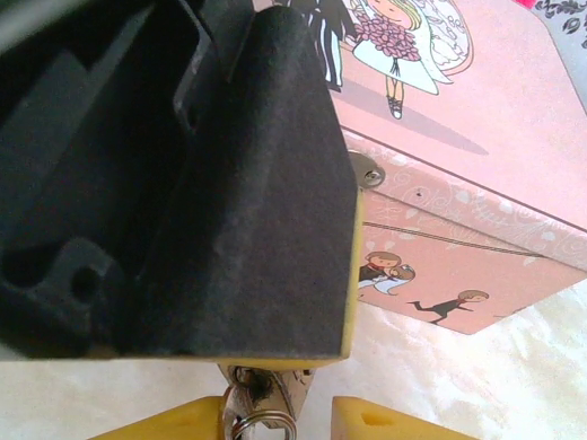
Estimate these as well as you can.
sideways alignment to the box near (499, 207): Right 2.8 inches
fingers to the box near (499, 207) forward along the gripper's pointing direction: 2.5 inches
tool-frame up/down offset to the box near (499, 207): Up 0.9 inches
